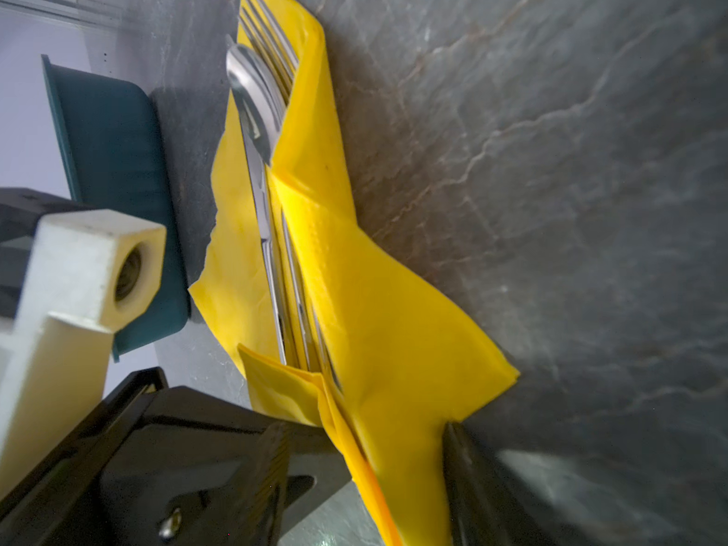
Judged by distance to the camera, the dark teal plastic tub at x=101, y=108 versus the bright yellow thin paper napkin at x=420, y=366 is farther.
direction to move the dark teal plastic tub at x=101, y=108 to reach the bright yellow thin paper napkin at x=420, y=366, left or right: right
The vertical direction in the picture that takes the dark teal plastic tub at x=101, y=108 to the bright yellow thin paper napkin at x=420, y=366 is down.
